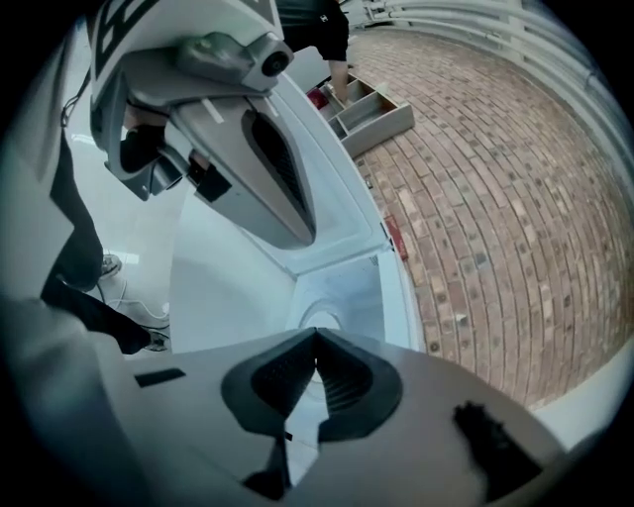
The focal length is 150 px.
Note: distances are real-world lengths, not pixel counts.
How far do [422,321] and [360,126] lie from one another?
1065mm

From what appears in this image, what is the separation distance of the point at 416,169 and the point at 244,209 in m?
0.727

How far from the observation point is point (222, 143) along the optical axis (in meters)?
0.046

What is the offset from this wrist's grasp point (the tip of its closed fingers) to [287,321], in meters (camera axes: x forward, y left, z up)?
(0.191, 0.058, -0.089)

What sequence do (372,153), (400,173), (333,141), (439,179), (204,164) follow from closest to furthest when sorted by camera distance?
1. (204,164)
2. (333,141)
3. (439,179)
4. (400,173)
5. (372,153)

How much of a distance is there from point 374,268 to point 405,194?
445mm

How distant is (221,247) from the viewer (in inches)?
9.99

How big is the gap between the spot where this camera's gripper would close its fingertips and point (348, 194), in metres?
0.178

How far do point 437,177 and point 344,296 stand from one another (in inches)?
23.30

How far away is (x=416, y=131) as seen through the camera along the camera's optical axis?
524mm

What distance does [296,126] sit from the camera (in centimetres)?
15.7

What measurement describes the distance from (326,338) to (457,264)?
56.8cm

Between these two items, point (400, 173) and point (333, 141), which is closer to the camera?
point (333, 141)

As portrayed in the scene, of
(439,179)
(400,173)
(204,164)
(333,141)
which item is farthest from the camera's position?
(400,173)

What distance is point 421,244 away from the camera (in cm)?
49.2

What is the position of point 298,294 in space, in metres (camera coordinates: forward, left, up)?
(0.329, 0.045, -0.092)

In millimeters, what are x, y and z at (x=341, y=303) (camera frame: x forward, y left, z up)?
(441, -69, -151)

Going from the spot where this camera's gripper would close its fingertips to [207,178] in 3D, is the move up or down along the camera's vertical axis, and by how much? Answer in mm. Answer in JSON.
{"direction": "up", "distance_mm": 86}

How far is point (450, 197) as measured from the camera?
0.438 m

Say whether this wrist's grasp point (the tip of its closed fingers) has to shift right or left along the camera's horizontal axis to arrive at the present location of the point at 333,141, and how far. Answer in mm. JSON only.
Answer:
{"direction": "right", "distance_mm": 25}

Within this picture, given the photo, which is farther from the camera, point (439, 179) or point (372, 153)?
point (372, 153)

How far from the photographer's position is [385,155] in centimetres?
61.3

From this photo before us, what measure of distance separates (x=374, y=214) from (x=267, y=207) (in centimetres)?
18.8

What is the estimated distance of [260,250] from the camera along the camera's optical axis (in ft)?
1.048

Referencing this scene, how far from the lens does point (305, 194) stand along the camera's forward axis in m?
0.101

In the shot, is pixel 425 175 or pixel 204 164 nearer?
pixel 204 164

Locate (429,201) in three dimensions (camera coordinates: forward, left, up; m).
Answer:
(0.487, -0.430, 0.204)
